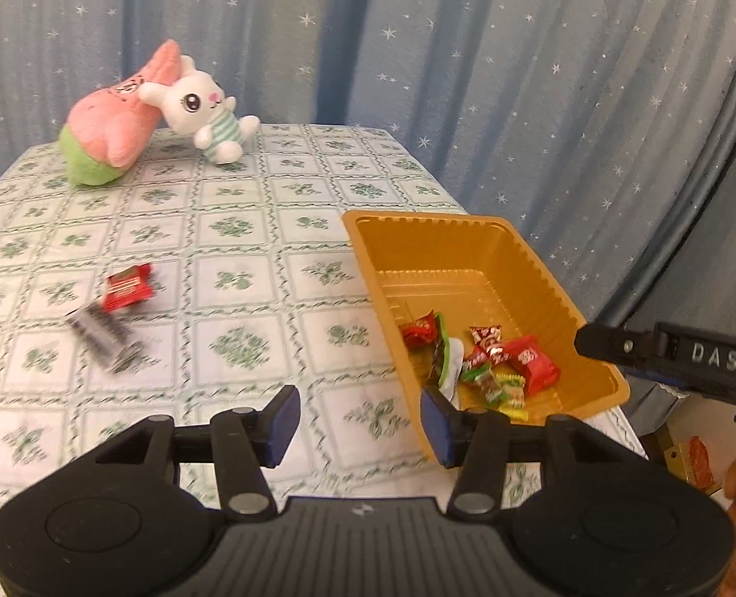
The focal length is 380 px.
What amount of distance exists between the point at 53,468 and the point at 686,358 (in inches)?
15.72

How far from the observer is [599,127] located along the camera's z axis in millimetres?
853

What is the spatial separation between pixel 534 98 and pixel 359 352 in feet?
2.512

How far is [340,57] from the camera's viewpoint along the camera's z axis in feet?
2.327

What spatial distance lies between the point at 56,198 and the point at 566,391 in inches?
27.76

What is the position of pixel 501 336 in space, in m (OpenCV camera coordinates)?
(0.145, 0.041, 0.401)

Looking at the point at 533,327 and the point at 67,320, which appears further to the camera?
the point at 533,327

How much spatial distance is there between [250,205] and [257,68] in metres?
0.428

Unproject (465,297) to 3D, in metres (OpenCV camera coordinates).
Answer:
(0.112, -0.001, 0.433)

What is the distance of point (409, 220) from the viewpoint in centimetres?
41.2

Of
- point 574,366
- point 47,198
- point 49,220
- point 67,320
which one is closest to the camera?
point 67,320

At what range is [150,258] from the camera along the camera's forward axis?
37.2 cm

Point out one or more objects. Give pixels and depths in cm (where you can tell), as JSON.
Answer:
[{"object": "white bunny plush", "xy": [203, 109], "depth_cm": 47.0}, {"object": "orange tray", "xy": [537, 279], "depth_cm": 39.5}, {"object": "clear dark packet", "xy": [105, 338]}, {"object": "pink plush", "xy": [110, 125], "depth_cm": 38.9}, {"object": "red packet", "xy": [127, 294], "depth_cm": 30.2}]

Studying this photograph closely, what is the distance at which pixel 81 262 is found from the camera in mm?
345

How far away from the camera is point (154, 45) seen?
0.628m

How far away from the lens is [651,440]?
103.9cm

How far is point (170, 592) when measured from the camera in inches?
1.41
